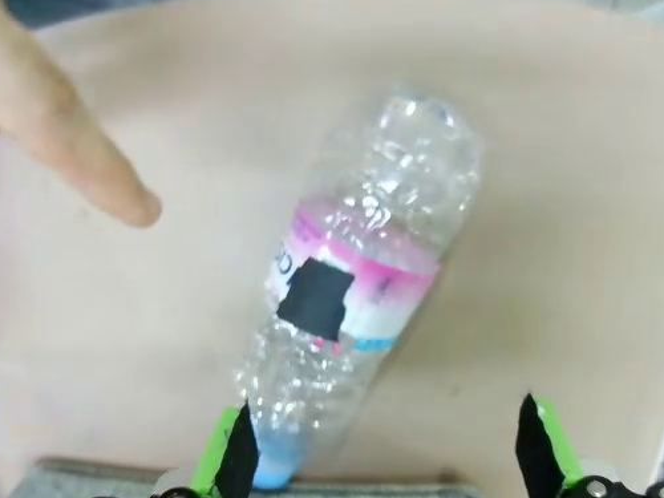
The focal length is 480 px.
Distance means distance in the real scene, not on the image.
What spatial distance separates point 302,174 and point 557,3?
136mm

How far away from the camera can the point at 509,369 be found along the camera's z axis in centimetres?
20.9

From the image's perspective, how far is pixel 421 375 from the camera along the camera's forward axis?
0.698 ft

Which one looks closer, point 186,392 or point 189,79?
point 189,79

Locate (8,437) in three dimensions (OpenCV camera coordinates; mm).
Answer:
(-207, 114, 244)

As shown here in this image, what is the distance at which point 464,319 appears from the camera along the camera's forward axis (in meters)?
0.207

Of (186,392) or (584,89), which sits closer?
(584,89)

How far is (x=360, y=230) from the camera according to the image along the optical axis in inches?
5.98

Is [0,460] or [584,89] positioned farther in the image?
[0,460]

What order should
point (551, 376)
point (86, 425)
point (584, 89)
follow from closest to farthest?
point (584, 89), point (551, 376), point (86, 425)

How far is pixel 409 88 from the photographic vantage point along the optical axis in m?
0.192

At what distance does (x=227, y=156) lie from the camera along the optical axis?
0.202 m

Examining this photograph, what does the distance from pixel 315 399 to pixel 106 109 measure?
6.20 inches

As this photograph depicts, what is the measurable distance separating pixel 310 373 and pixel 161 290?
8.9 cm

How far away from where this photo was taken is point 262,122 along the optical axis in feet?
0.652

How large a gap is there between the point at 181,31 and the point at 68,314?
148 mm

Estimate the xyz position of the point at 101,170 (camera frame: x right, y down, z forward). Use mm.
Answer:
(-65, -23, 126)

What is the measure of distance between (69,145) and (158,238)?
97 millimetres

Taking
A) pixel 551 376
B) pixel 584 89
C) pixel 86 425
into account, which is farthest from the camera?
pixel 86 425

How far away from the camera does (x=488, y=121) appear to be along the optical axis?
0.628 ft

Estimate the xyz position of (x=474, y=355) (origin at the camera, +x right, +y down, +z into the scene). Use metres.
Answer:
(0.064, 0.047, 0.209)

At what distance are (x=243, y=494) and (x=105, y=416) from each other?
0.498 ft

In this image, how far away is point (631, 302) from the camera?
0.652 feet
